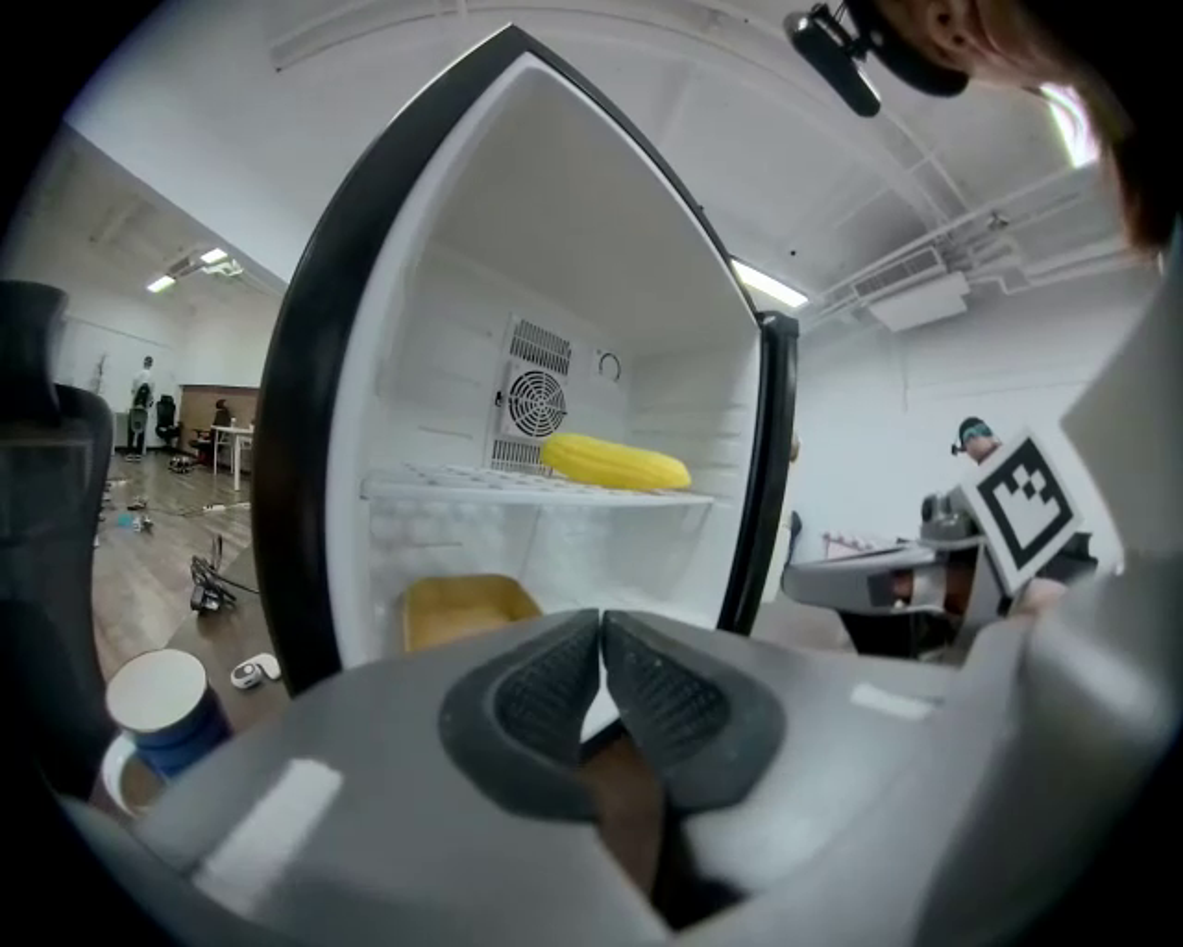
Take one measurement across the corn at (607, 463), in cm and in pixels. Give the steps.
True size ~ 15.7 cm
Edge pixels: (541, 451), (690, 480)
Apparent size = sqrt((690 - 541)**2 + (480 - 451)**2) = 152 px
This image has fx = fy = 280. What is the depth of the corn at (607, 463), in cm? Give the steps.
Distance from the camera = focal length * true size / apparent size = 280 * 15.7 / 152 = 28.9 cm
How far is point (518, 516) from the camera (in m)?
0.34
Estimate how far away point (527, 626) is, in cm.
9.0
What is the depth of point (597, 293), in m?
0.30
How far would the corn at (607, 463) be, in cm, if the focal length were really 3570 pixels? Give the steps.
Distance from the camera = focal length * true size / apparent size = 3570 * 15.7 / 152 = 368.7 cm
